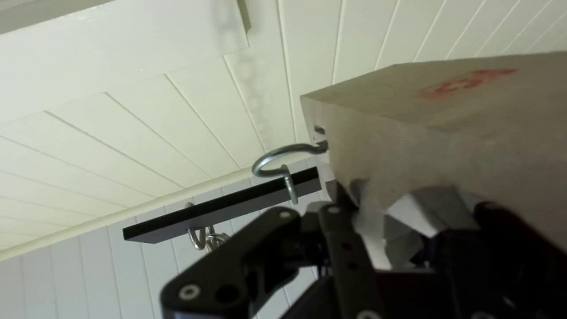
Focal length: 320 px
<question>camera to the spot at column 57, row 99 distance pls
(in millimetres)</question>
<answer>393 mm.</answer>
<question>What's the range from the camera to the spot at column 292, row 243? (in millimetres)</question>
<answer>125 mm.</answer>
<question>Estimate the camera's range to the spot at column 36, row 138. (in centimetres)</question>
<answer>47.6 cm.</answer>
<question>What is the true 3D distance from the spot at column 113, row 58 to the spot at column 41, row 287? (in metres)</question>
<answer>0.819 m.</answer>
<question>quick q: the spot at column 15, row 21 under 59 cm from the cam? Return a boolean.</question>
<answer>True</answer>
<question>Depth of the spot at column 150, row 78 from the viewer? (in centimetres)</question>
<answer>43.1 cm.</answer>
